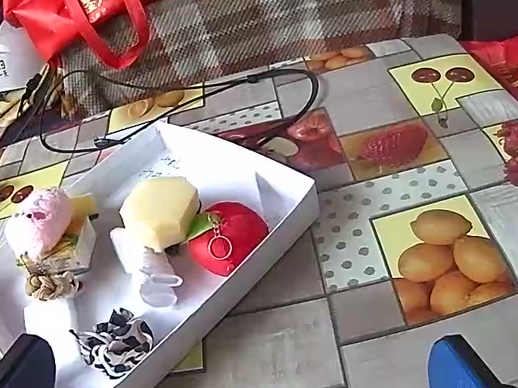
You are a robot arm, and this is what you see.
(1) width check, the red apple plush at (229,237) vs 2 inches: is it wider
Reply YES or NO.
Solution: YES
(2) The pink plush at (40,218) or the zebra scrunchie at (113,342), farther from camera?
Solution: the pink plush
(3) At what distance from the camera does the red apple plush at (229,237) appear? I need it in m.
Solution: approximately 0.360 meters
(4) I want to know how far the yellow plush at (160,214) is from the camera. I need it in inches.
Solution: approximately 14.4 inches
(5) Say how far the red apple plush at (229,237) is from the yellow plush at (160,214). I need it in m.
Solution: approximately 0.060 meters
